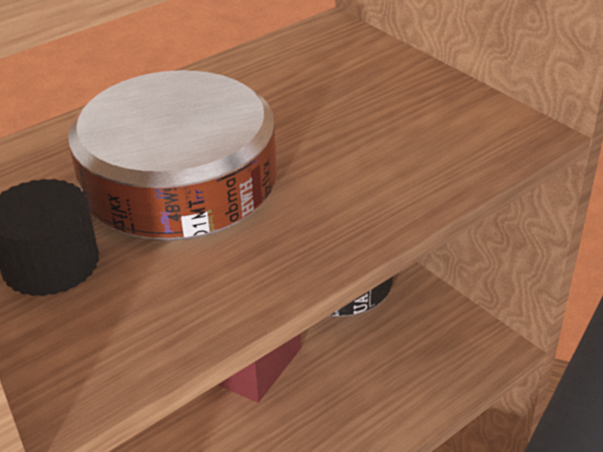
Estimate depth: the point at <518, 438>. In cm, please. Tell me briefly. About 58 centimeters.
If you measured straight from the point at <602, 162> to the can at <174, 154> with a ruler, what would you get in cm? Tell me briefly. About 190 centimeters apart.
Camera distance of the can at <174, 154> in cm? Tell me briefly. Depth: 36 centimeters.
